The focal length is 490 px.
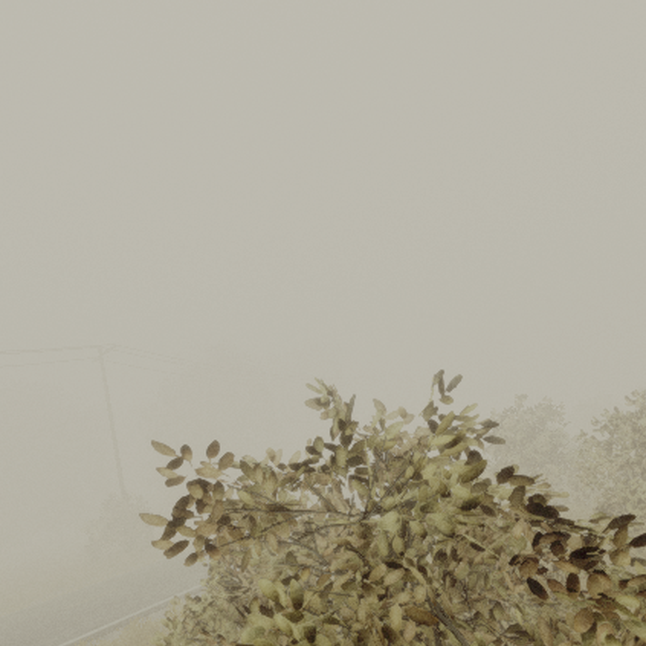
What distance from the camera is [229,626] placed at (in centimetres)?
487

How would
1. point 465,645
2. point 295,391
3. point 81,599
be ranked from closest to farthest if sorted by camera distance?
point 465,645 → point 81,599 → point 295,391

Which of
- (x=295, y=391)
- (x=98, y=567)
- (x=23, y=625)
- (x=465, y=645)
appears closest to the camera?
(x=465, y=645)

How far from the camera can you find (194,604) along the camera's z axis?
4.95 metres

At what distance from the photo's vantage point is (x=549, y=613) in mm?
3199

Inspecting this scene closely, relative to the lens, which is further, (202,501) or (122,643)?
(122,643)

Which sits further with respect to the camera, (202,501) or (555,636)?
(555,636)

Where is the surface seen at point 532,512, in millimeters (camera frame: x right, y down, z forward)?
(1207, 1107, 2661)

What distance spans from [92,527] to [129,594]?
513 inches

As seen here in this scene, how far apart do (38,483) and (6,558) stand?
21.8 feet

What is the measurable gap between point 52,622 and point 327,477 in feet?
46.0

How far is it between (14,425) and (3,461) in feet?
11.0

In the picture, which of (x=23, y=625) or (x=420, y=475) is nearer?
(x=420, y=475)

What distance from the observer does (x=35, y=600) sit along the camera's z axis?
59.7 feet

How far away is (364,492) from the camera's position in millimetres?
3089

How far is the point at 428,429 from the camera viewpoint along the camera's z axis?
3914mm

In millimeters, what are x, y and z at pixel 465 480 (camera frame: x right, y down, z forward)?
(717, 809, 2361)

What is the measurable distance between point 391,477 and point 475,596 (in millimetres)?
1114

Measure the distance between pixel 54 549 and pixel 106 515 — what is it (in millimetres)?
21005

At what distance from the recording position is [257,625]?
7.50ft

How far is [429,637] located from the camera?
11.7 ft
